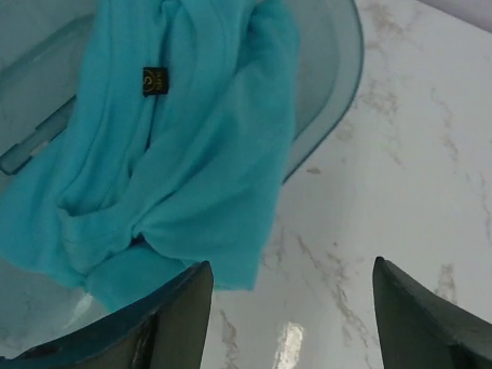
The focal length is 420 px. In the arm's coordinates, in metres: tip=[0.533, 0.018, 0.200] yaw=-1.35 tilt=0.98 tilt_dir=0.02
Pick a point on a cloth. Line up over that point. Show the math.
Cloth: at (153, 186)
Spot straight below the gripper: (248, 265)
Gap right in the image ≈ -0.051 m
Gap up in the image ≈ 0.044 m
Image right, in the arm's axes = (cos(yaw), sin(yaw)) = (cos(-1.35), sin(-1.35)) = (0.219, -0.976)
Image up, in the arm's axes = (-sin(yaw), cos(yaw)) = (0.976, 0.219)
Move = gap right * image right + gap up * image up = -0.051 * (0.219, -0.976) + 0.044 * (0.976, 0.219) = (0.032, 0.059) m
New position = tip + move = (0.533, 0.018) + (0.032, 0.059) = (0.565, 0.077) m
Distance to move = sqrt(0.032^2 + 0.059^2) = 0.067 m
Already lined up (within 0.02 m)? 0.067 >= 0.02, so no
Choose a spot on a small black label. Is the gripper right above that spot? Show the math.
Small black label: at (155, 77)
Spot straight below the gripper: (248, 265)
Gap right in the image ≈ -0.051 m
Gap up in the image ≈ 0.112 m
Image right, in the arm's axes = (cos(yaw), sin(yaw)) = (cos(-1.35), sin(-1.35)) = (0.219, -0.976)
Image up, in the arm's axes = (-sin(yaw), cos(yaw)) = (0.976, 0.219)
Move = gap right * image right + gap up * image up = -0.051 * (0.219, -0.976) + 0.112 * (0.976, 0.219) = (0.098, 0.074) m
New position = tip + move = (0.533, 0.018) + (0.098, 0.074) = (0.631, 0.092) m
Distance to move = sqrt(0.098^2 + 0.074^2) = 0.123 m
Lined up (within 0.02 m)? 0.123 >= 0.02, so no
